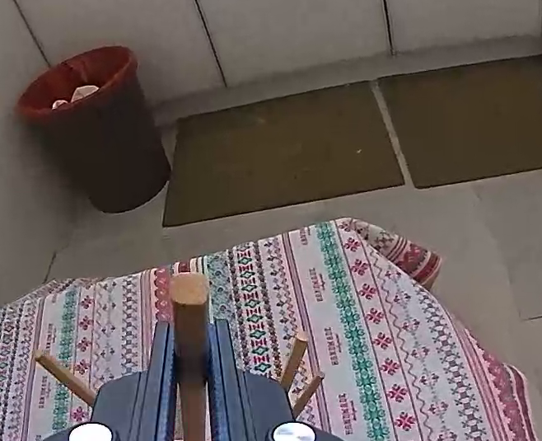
Q1. Pixel 465,350 — depth? (in cm) Use a full sentence.
A1. The range from the camera to pixel 465,350 is 43.5 cm.

Q2. Which is nearer to us in this shot, pixel 62,259 or pixel 470,371? Use a full sentence.
A2. Comparing how far pixel 62,259 and pixel 470,371 are from the camera, the nearer is pixel 470,371.

Q3. Judging by depth only, is pixel 263,194 nearer to the viewer than pixel 226,304? (yes/no)
A3. no

Q4. Need depth of pixel 101,314 from the camera. (in cm) Use a full sentence.
A4. From the viewpoint of this photo, pixel 101,314 is 54.4 cm away.

